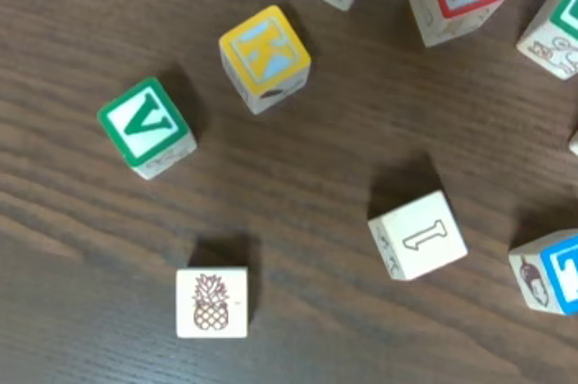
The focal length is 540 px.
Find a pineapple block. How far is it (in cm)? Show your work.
Pixel: (212, 286)
Edges: (176, 302), (247, 302)
Size in the image = 247 - 176 = 71 px
Actual size ≈ 3.0 cm
Distance = focal length * actual size / size in the image = 540 * 3.0 / 71 = 22.8 cm
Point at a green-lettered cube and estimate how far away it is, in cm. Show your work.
Pixel: (143, 122)
Edges: (119, 148), (176, 110)
Size in the image = sqrt((176 - 119)^2 + (148 - 110)^2) = 69 px
Actual size ≈ 3.0 cm
Distance = focal length * actual size / size in the image = 540 * 3.0 / 69 = 23.5 cm
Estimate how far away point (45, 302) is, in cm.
25.9
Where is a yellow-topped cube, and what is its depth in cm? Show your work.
Pixel: (266, 61)
Edges: (232, 79), (298, 39)
Size in the image = sqrt((298 - 232)^2 + (79 - 39)^2) = 77 px
Actual size ≈ 3.3 cm
Distance = focal length * actual size / size in the image = 540 * 3.3 / 77 = 23.1 cm
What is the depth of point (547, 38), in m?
0.240
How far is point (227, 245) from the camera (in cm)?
26.0
